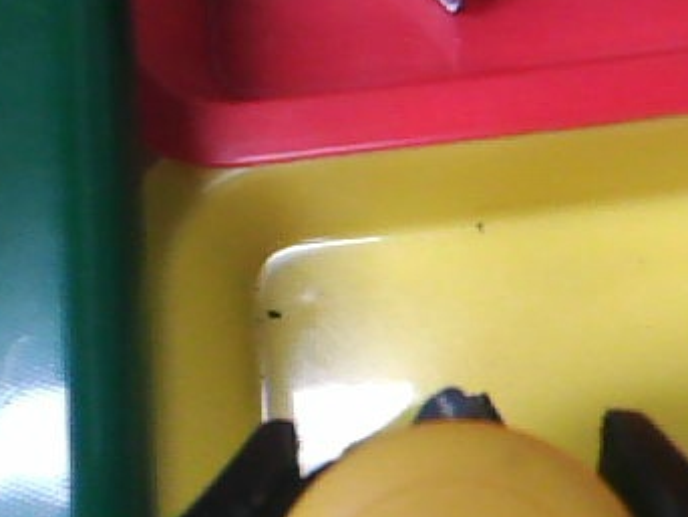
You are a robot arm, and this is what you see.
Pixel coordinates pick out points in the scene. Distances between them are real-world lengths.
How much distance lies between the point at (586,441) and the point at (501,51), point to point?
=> Looks like 94 mm.
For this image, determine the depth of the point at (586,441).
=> It's about 220 mm away.
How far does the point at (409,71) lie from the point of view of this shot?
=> Close to 238 mm.
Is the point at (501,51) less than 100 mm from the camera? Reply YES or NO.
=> NO
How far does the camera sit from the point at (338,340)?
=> Close to 231 mm.
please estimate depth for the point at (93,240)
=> Roughly 172 mm from the viewpoint.
